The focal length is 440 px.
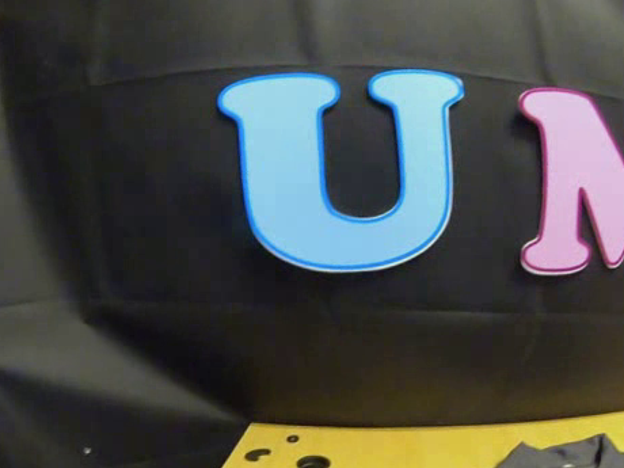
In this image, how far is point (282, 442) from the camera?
63.8 centimetres

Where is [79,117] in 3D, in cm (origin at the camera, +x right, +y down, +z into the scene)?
(-34.9, -22.0, 58.4)

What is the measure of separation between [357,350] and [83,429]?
484 mm

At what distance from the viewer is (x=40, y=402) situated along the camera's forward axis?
0.546 metres

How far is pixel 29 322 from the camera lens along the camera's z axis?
572 mm

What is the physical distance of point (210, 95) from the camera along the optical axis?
580mm

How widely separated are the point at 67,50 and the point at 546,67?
0.743 m

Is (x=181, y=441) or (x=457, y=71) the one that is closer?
(x=457, y=71)

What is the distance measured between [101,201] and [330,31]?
44.0 centimetres

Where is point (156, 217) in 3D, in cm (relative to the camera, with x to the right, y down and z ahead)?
(-22.4, -3.2, 60.3)

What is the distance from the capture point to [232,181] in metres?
0.593

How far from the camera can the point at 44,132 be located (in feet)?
1.922

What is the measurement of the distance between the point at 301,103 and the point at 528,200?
0.353m

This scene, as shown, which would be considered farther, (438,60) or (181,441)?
(181,441)

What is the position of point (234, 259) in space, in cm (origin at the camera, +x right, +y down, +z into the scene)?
(-11.1, 4.1, 61.3)

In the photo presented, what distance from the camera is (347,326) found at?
62.5 cm

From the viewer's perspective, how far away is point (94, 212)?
0.603 m

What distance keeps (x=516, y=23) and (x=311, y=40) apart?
0.323m

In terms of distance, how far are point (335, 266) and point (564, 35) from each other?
1.873 feet

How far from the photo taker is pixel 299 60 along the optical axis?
573 millimetres

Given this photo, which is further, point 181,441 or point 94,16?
point 181,441
